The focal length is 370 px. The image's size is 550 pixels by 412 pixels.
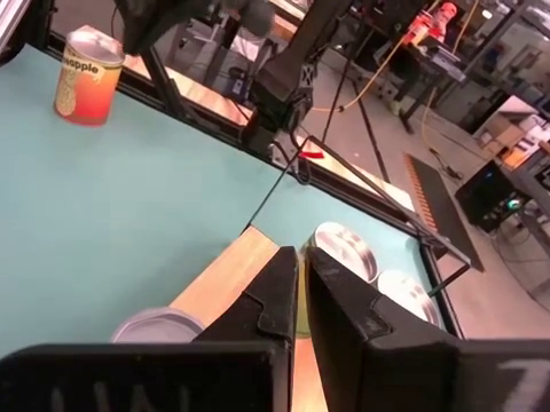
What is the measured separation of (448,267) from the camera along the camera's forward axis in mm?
789

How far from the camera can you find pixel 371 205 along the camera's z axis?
0.71m

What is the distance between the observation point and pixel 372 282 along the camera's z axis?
322 millimetres

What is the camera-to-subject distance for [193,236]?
445 mm

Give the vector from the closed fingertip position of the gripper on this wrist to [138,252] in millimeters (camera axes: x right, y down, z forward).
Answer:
(-155, 31, 282)

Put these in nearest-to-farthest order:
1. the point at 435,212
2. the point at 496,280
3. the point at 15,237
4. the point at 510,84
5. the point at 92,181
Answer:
the point at 15,237 → the point at 92,181 → the point at 496,280 → the point at 435,212 → the point at 510,84

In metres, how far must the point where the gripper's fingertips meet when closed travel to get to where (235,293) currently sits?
0.27

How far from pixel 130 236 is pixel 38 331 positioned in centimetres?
13.0

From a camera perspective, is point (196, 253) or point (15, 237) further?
point (196, 253)

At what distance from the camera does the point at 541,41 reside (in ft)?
13.00

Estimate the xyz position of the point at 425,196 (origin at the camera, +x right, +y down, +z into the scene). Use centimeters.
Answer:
(138.1, -9.0, 340.4)

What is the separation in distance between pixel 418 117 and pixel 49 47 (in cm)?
510.6

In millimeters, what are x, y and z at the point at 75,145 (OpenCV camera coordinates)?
(-243, -73, 449)

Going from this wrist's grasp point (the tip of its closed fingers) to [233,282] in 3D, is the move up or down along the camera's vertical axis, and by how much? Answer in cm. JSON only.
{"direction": "down", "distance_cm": 5.8}

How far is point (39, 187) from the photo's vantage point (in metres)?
0.39

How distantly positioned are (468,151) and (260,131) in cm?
500.5

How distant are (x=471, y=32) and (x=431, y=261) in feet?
14.48

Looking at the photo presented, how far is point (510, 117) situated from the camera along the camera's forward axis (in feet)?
14.41

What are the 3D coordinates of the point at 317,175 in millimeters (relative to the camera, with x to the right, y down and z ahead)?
(79, -56, 687)

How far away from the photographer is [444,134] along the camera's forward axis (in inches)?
194.74

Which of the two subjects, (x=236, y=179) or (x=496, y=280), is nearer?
(x=236, y=179)

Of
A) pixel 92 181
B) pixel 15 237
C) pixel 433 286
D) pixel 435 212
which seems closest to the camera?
pixel 15 237

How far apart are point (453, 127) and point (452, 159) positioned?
52.8 cm

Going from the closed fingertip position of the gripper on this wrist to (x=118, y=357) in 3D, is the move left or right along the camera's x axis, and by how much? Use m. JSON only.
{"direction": "left", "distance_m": 0.025}

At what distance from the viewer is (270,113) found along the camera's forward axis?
579 mm

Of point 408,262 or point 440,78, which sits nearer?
point 408,262

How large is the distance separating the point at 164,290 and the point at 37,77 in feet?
1.18
